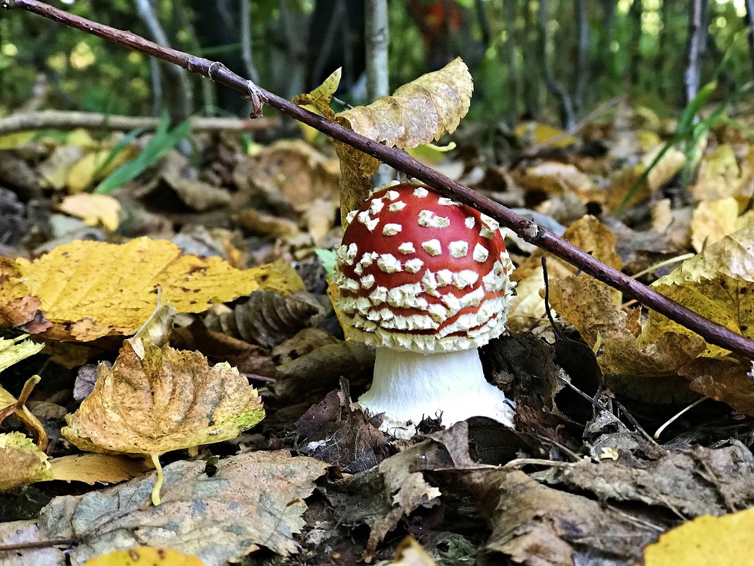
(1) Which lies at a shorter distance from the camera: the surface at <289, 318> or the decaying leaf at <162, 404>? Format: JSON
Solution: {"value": "decaying leaf at <162, 404>"}
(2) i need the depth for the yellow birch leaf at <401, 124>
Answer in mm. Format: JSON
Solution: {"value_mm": 304}
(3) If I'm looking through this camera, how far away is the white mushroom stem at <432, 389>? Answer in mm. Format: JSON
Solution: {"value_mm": 323}
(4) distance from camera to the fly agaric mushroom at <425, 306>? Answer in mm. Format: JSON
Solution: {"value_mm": 300}
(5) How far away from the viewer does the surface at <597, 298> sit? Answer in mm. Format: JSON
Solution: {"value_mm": 317}
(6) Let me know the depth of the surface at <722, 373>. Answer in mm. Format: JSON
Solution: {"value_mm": 285}
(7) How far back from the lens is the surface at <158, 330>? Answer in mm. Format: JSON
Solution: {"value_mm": 320}
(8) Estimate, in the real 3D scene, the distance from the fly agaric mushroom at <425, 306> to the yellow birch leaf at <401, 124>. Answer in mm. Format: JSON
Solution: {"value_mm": 55}
